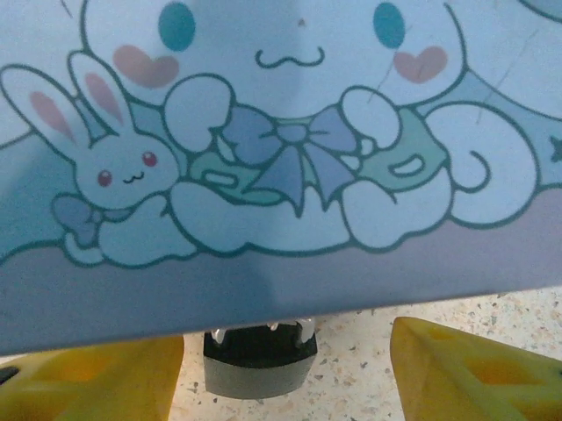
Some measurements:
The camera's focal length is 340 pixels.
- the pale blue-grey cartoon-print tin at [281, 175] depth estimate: 5.1 cm
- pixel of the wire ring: Wire ring not found
